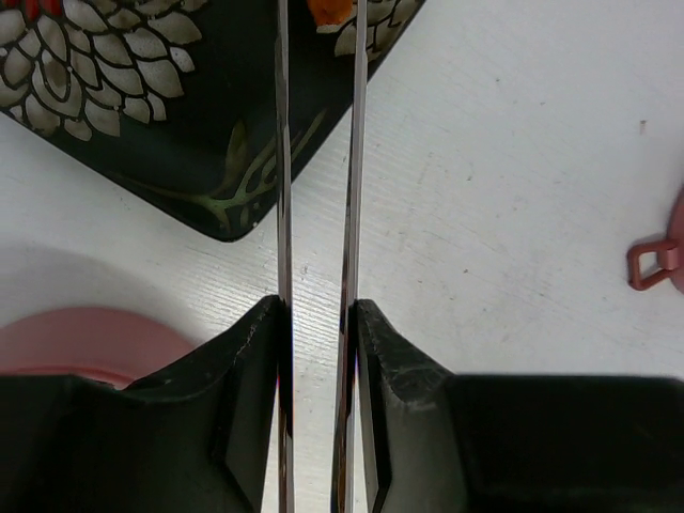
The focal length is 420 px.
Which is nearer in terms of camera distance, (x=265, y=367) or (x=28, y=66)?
(x=265, y=367)

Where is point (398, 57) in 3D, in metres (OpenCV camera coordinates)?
(0.036, -0.114, 0.234)

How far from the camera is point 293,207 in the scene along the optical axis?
0.242 m

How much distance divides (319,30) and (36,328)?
20.2 cm

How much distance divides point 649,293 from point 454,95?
0.808ft

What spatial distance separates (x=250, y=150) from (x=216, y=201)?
0.103 feet

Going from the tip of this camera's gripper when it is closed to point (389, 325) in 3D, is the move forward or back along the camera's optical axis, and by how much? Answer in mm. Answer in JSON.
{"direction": "back", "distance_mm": 35}

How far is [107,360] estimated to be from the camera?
182mm

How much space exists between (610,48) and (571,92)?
38 millimetres

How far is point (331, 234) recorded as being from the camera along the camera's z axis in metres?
0.253

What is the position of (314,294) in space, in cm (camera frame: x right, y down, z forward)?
(-1.2, 2.1, 26.1)

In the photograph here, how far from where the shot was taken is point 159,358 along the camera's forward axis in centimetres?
20.8

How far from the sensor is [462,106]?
0.830 feet

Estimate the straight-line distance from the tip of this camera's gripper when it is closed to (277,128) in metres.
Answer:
0.107

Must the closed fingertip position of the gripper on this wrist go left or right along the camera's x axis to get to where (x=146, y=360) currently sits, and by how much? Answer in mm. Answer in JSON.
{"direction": "left", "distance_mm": 83}

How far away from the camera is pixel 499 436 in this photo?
3.1 centimetres

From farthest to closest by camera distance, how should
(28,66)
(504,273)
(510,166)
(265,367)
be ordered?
(504,273) → (510,166) → (28,66) → (265,367)

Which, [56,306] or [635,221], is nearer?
[56,306]

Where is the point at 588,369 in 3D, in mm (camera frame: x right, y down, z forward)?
(214, 91, 350)

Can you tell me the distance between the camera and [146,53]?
7.61 inches

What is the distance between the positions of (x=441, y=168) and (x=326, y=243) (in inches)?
3.38

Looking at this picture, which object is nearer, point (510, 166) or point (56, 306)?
point (56, 306)

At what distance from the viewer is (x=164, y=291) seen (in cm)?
23.5

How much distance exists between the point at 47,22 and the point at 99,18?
2.1 cm

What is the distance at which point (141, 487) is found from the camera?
46mm

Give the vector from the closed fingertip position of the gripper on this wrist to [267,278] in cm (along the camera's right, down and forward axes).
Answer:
(-3.4, -0.6, 10.1)

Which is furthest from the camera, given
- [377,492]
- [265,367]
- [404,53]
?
[404,53]
